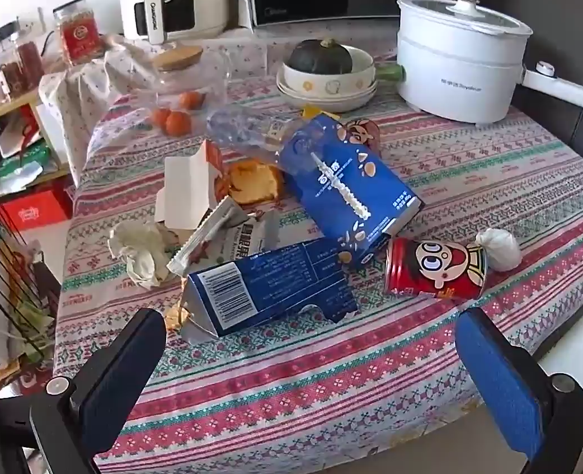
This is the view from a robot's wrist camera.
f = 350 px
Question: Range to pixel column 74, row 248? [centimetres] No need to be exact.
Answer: 36 centimetres.

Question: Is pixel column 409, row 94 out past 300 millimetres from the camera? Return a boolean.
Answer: True

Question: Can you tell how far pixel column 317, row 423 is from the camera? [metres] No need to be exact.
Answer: 0.23 metres.

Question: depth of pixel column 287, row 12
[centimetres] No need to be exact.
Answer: 52 centimetres.

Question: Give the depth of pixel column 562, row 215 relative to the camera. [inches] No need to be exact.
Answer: 13 inches.

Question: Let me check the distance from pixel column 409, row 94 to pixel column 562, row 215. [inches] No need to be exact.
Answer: 12 inches.

